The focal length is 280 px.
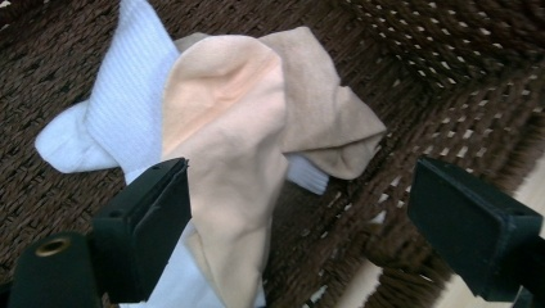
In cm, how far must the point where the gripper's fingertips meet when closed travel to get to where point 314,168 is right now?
8.3

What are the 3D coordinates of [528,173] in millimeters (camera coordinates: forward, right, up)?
(111, 102, -8)

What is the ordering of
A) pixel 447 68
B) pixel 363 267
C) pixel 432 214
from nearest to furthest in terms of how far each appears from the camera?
pixel 432 214 → pixel 363 267 → pixel 447 68

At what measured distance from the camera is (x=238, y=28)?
8.18 inches

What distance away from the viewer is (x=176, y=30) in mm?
199

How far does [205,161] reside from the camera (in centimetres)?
15.3

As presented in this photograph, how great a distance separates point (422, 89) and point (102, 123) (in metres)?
0.235

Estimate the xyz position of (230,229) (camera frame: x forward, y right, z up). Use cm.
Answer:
(16.7, -2.5, -4.5)

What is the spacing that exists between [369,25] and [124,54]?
0.178 meters

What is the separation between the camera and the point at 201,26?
0.203m

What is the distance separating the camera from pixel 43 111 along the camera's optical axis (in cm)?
17.7

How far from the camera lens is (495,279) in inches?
2.50

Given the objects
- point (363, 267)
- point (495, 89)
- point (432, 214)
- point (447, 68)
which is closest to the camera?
point (432, 214)

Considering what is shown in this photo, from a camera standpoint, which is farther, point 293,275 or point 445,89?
point 445,89

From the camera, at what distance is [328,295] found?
0.469ft

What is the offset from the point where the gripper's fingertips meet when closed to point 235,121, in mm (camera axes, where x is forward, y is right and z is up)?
(30, -28, 24)

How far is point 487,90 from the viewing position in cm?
16.7

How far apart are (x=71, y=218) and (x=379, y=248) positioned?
7.18 inches

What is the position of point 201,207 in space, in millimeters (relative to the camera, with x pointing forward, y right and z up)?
(163, -42, -31)

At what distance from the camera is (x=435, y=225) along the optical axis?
0.083 m

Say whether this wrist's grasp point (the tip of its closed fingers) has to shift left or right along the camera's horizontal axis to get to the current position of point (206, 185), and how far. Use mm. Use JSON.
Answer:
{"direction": "left", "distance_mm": 48}

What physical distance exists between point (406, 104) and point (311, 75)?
9.4 centimetres

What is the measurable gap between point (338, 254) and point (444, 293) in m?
0.059

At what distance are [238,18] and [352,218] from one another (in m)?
0.164

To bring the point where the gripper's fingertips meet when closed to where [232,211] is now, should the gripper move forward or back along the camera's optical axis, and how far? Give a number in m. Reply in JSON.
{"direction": "forward", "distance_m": 0.053}

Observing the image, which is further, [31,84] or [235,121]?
[31,84]

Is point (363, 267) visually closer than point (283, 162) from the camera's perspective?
Yes
